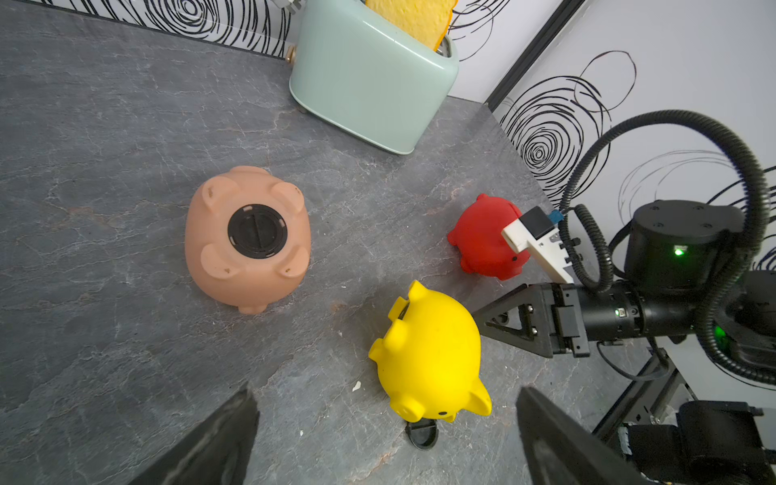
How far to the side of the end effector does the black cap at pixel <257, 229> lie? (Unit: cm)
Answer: left by 10.4 centimeters
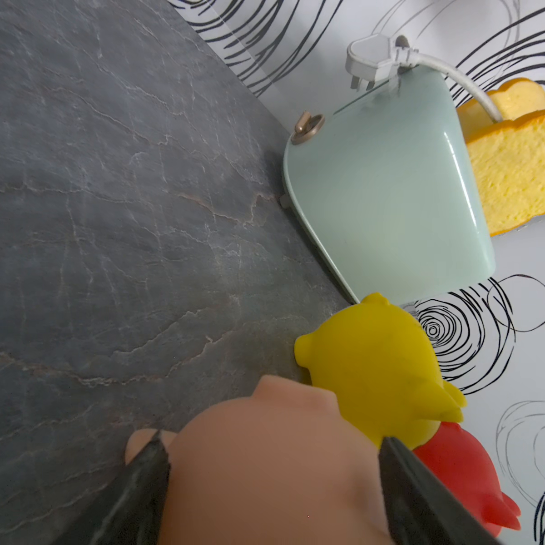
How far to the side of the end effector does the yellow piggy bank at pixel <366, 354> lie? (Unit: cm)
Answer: right by 7.0 centimeters
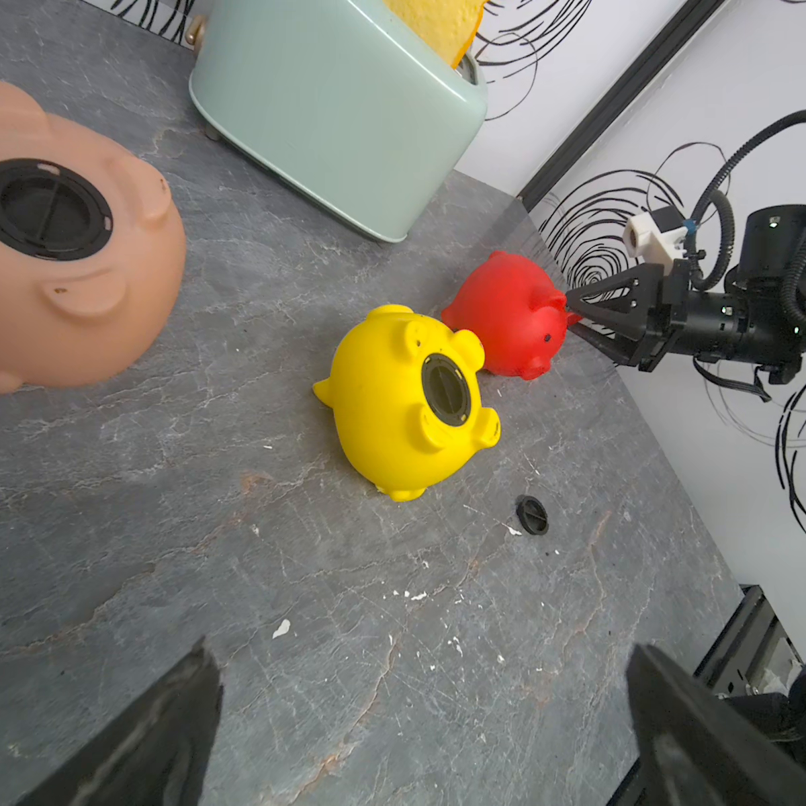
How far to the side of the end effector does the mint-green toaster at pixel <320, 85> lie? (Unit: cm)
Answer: left by 8.0 centimeters
